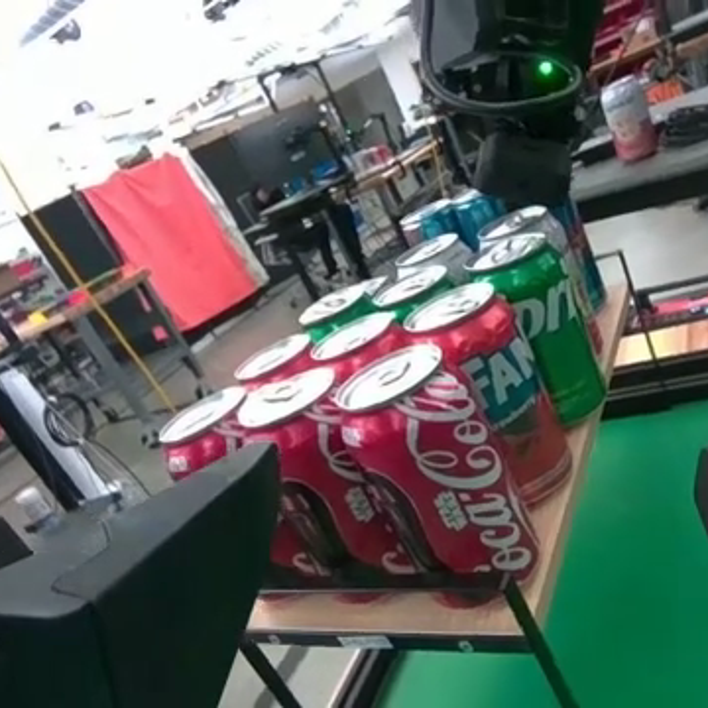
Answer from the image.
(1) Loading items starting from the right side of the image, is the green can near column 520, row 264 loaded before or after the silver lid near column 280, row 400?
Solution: Before.
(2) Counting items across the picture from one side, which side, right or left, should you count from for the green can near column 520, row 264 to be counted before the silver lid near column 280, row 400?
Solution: Right.
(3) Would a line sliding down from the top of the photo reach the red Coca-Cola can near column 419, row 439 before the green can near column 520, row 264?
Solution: No.
